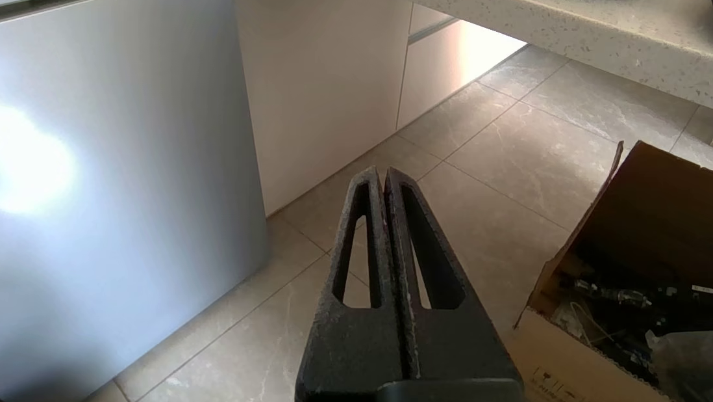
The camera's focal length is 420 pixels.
At which pixel can you see a cardboard box, and how far away, in mm? Return JSON. Answer: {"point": [645, 272], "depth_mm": 1094}
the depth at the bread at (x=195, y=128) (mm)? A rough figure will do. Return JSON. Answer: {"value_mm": null}
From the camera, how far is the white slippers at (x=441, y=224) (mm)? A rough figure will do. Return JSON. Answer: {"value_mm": null}
Can you see the floor? Return JSON. Answer: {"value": true}
